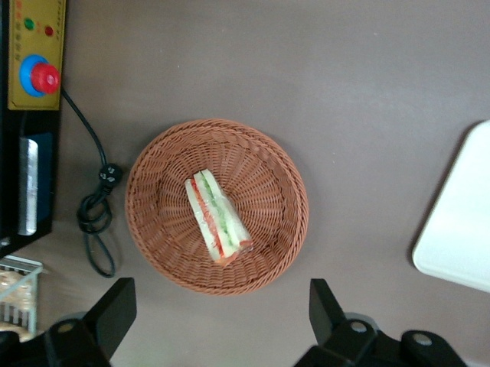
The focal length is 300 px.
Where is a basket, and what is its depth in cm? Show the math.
Location: (283, 253)
Endpoints: (129, 177), (305, 236)
Size in pixels = √((305 − 129)² + (236 − 177)²) = 186 px
True size ≈ 29.2 cm
Distance from the camera = focal length × true size / size in pixels = 300 × 29.2 / 186 = 47.1 cm
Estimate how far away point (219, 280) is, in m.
0.52
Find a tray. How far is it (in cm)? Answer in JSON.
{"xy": [459, 222], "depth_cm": 48.8}
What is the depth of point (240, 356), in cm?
60.1
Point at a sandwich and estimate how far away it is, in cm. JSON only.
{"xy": [216, 218], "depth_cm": 42.8}
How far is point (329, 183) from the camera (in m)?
0.49
